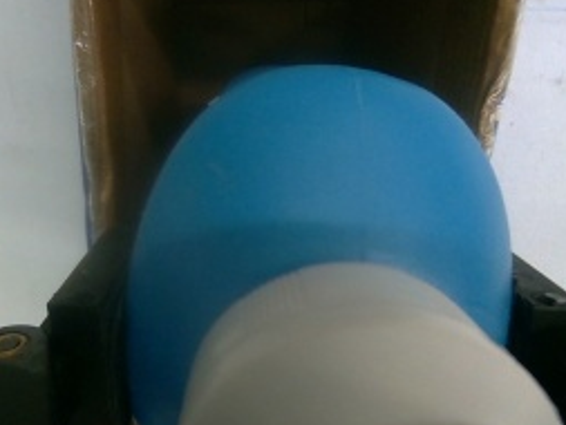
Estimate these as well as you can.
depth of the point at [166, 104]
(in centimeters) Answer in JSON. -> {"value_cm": 22.1}
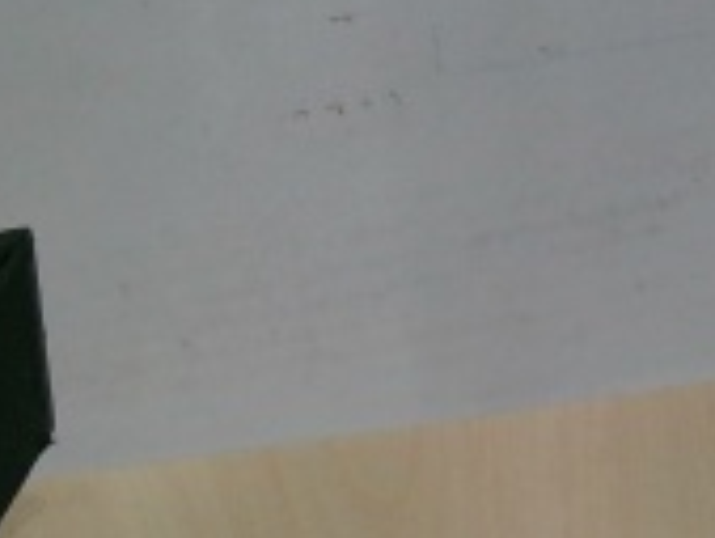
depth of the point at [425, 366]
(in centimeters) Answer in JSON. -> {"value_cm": 32.0}
